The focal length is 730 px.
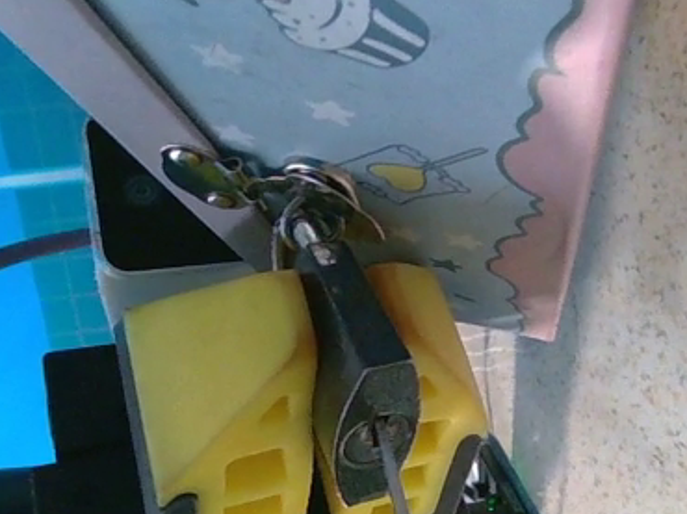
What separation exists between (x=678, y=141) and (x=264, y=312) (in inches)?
5.45

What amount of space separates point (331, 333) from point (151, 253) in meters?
0.093

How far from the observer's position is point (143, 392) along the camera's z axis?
0.120 metres

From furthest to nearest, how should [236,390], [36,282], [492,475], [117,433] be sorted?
[36,282], [492,475], [117,433], [236,390]

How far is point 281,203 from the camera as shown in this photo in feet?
0.451

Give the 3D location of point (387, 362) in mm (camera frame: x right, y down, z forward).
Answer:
(7, 16, 107)

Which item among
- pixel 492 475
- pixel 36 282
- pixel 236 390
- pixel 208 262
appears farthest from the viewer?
pixel 36 282

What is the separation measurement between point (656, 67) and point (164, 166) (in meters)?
0.150

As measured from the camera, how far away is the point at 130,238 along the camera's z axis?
19.3 centimetres

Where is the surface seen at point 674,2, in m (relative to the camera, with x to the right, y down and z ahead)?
(0.089, -0.069, 0.192)

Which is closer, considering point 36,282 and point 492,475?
point 492,475

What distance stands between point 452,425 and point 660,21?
0.461 feet

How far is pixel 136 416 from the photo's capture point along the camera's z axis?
0.122m

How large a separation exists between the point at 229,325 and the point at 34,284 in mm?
702

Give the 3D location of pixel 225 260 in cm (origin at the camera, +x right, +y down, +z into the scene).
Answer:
(-3.0, 0.1, 19.4)

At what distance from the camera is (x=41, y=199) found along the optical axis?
29.53 inches

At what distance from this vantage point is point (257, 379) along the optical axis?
0.114 metres

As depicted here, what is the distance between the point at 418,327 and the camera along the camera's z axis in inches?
4.89

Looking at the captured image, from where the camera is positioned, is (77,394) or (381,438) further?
(77,394)

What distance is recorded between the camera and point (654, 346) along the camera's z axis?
22.4cm

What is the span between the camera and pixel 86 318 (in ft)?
2.503

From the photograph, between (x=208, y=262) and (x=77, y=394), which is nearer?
(x=77, y=394)
